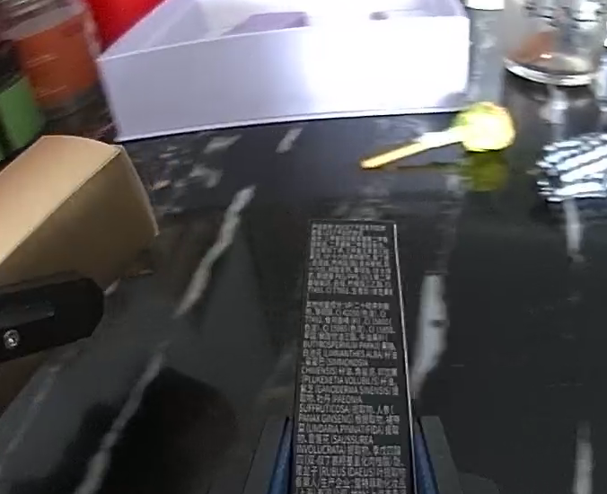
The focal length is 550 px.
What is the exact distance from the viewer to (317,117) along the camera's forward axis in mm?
328

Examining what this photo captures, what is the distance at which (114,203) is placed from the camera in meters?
0.16

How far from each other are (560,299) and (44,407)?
199 millimetres

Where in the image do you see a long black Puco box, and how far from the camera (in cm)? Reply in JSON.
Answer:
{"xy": [354, 392], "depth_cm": 11.7}

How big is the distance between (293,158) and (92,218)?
0.15 meters

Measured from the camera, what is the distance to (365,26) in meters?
0.29

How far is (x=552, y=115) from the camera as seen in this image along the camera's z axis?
0.30 meters

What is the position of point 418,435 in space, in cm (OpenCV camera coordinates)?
(2.4, 3.9, 10.8)

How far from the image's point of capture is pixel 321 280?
142 mm

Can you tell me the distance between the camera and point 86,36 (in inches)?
15.67

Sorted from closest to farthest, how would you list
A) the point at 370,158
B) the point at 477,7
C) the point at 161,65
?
the point at 370,158
the point at 161,65
the point at 477,7

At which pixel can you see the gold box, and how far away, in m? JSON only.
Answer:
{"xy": [42, 222], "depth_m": 0.141}

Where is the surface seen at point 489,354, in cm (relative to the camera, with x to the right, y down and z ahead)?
(6.3, 3.6, 17.7)

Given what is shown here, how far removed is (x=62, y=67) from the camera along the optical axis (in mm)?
390

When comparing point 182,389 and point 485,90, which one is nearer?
point 182,389

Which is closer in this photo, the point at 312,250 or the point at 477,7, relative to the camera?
the point at 312,250

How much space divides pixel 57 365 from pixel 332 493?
147mm

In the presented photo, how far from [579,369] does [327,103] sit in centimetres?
21.6

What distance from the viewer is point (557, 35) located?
0.31 meters
